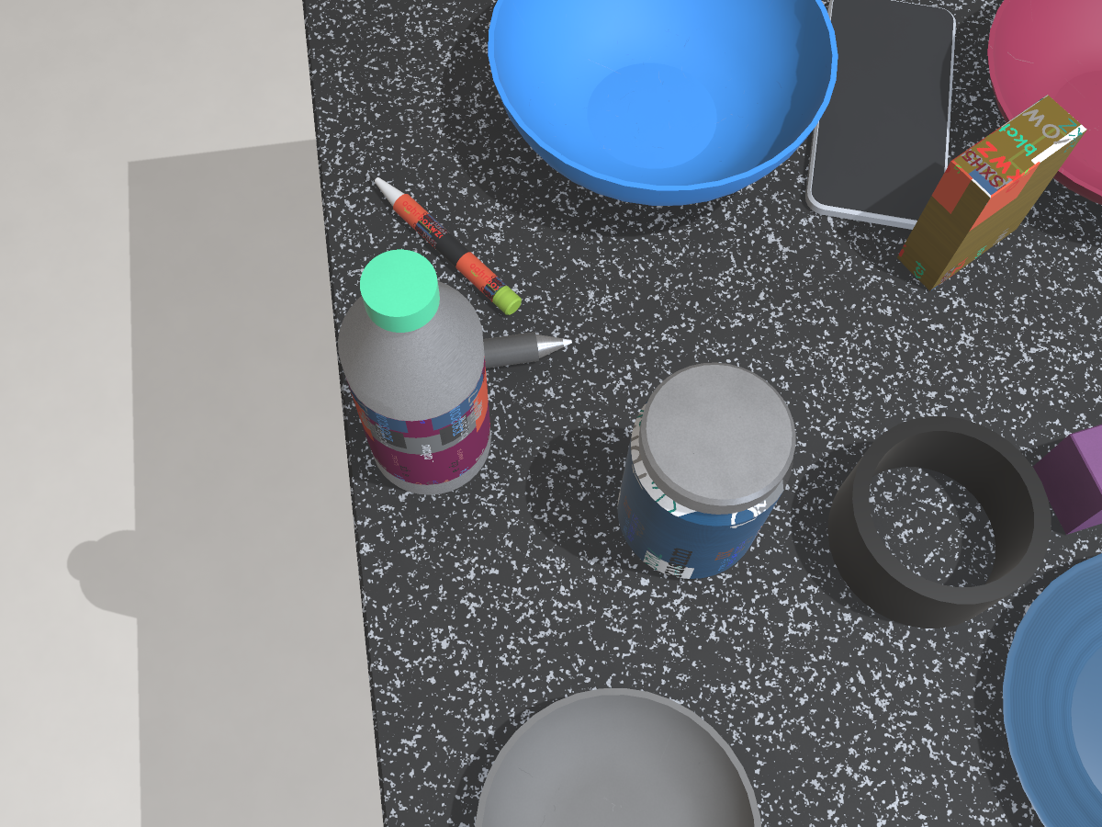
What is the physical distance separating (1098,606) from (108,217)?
1.181 meters

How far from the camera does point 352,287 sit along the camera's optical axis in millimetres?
626

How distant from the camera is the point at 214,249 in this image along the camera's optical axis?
4.438ft

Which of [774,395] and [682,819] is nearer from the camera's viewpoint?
[774,395]

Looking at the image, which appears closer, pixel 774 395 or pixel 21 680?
pixel 774 395

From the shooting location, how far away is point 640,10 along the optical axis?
0.684m

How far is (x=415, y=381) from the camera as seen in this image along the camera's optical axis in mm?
471

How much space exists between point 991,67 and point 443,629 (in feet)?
1.393

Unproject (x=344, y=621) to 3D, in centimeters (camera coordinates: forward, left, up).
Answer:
(118.0, 21.2, -21.3)

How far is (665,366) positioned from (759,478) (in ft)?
0.499

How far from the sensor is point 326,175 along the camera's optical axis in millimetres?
655

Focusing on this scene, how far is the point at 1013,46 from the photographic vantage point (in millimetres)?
669

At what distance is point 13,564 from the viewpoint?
1198mm

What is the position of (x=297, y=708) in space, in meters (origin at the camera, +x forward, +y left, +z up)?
(1.145, 0.252, -0.293)

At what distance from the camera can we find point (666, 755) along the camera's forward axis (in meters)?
0.523

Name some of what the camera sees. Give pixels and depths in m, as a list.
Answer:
- jar [704,469]: 0.471 m
- bottle [417,375]: 0.469 m

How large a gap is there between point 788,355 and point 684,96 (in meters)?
0.174

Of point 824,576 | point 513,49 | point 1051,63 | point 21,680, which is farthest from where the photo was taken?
point 21,680
